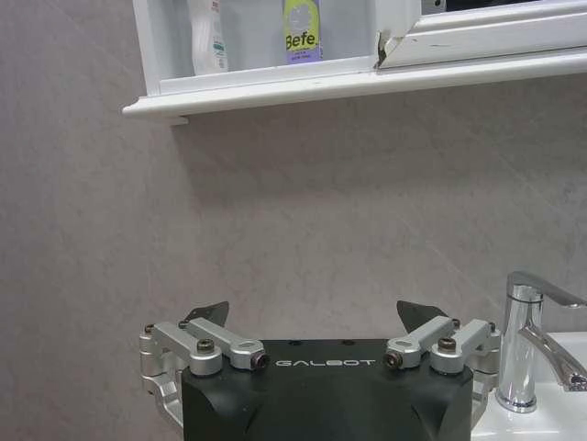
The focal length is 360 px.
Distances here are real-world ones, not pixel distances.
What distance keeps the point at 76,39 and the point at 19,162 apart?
0.207m

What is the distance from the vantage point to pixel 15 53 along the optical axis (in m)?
0.520

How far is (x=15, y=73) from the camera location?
20.70 inches

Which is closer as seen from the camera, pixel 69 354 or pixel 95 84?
pixel 95 84

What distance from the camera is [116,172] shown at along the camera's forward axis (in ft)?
1.785

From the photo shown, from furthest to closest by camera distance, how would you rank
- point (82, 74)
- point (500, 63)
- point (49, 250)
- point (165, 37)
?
point (49, 250), point (82, 74), point (165, 37), point (500, 63)

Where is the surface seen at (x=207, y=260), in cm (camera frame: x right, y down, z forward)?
(-13.6, 5.6, 56.2)

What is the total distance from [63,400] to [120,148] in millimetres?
463

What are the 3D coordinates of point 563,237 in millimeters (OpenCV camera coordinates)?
(389, 19, 515)

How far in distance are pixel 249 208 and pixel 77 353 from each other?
1.308ft

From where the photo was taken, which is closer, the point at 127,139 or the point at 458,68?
the point at 458,68

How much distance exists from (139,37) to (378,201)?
0.370m

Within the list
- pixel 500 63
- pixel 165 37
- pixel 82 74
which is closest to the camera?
pixel 500 63

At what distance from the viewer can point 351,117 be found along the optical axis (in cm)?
50.3

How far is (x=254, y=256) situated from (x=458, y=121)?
1.150ft

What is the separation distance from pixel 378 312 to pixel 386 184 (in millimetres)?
200

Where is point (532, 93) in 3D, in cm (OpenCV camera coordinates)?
(32.0, -17.6, 48.0)

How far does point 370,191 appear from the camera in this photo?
1.715 ft

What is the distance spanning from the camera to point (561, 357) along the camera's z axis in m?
0.393

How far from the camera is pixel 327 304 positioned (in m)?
0.562

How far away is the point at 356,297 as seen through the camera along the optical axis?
1.826 feet

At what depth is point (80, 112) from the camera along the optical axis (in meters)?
0.530

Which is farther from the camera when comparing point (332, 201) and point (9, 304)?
point (9, 304)
